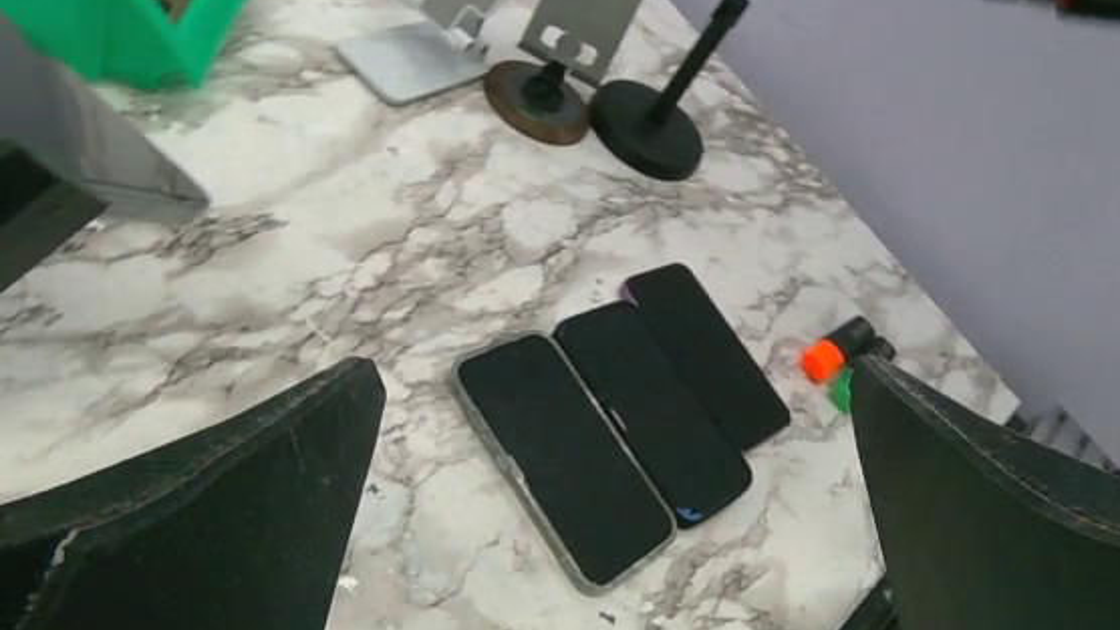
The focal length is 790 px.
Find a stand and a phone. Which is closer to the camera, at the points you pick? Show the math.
Stand: pixel (641, 125), depth ≈ 68.5 cm
Phone: pixel (695, 467), depth ≈ 48.9 cm
Compare the depths: 48.9 < 68.5
Closer: phone
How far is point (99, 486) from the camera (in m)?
0.086
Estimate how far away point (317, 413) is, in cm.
12.0
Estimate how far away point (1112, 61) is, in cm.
67.6
